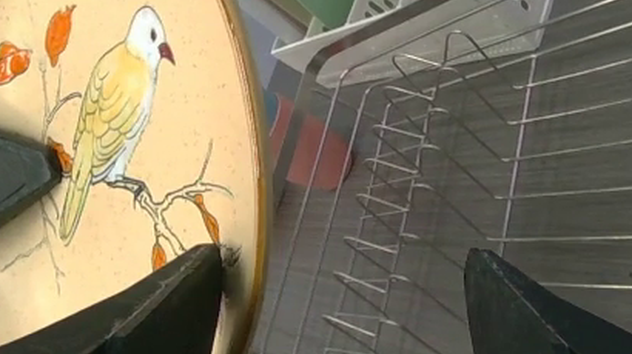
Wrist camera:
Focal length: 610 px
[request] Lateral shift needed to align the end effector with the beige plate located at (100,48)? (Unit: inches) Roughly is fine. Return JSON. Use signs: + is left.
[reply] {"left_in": 3}
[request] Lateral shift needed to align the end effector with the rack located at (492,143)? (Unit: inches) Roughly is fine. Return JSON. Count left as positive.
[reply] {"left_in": -4}
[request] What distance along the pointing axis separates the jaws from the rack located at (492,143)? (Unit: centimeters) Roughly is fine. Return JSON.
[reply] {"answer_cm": 25}
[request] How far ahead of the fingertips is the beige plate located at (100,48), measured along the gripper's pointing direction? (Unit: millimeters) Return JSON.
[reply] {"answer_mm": 71}
